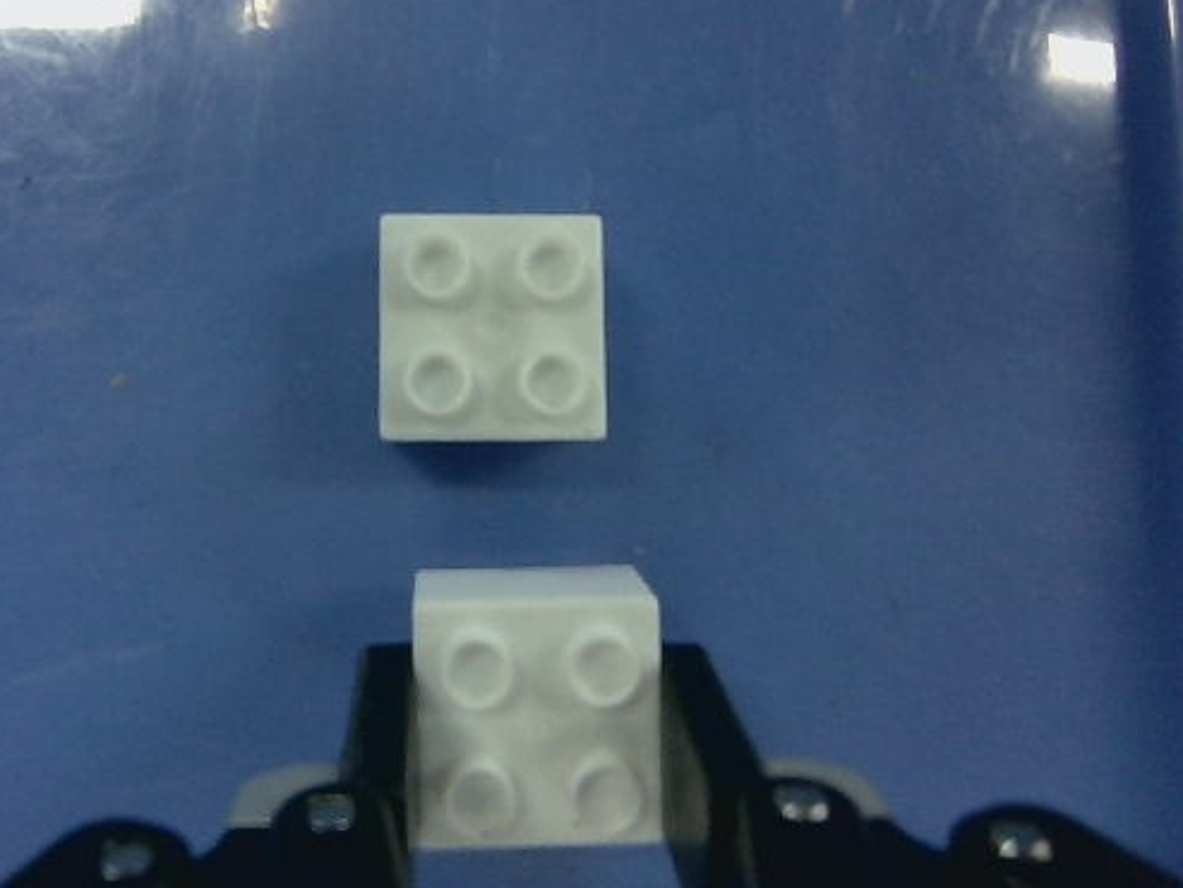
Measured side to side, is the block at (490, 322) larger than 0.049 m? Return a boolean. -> False
